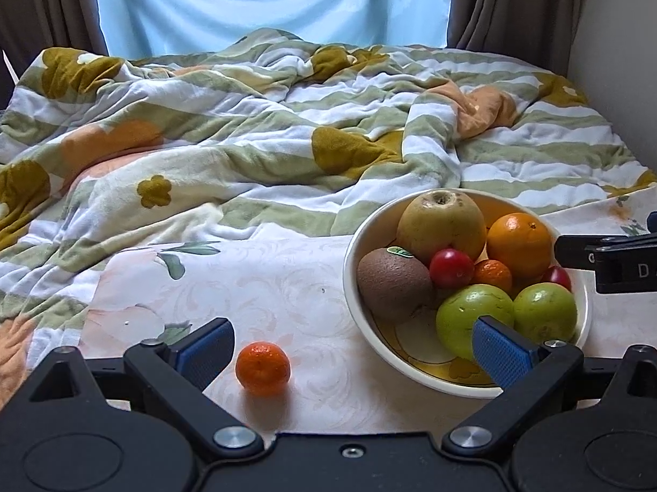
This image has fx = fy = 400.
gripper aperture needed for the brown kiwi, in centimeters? Close to 5.2 centimetres.
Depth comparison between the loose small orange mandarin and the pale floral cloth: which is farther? The pale floral cloth is the farther one.
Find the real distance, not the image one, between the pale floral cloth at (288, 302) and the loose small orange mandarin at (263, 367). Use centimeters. ~7.8 centimetres
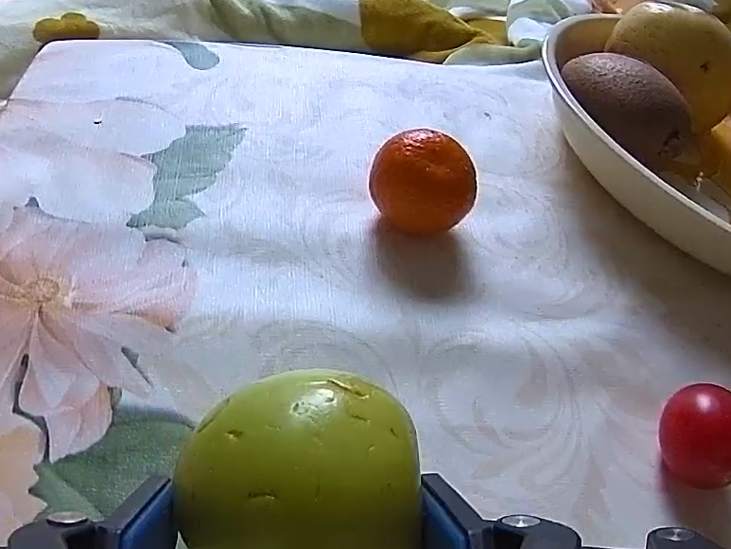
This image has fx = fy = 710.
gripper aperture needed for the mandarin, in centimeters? Close to 3.7 centimetres.
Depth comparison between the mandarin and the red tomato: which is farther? The mandarin is the farther one.
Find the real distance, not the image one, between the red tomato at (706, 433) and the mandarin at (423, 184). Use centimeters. ~12.0 centimetres
